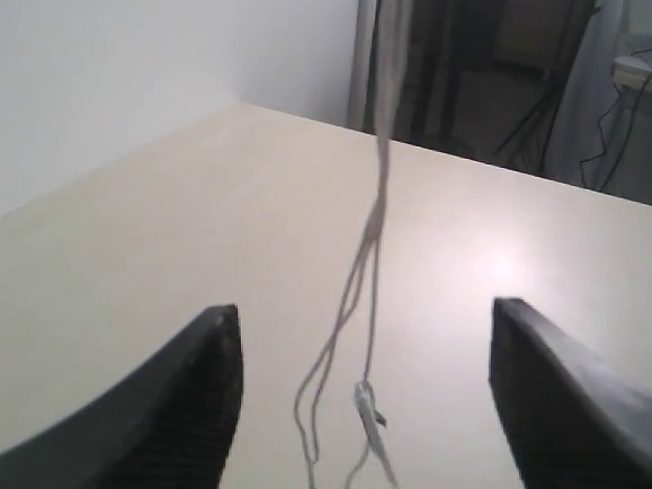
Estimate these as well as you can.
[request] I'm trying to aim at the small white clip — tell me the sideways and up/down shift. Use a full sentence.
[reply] Aiming the tool tip at the small white clip without moving forward requires 0.9 centimeters right and 23.0 centimeters down.
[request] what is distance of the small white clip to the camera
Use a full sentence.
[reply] The small white clip is at a depth of 41.4 centimeters.
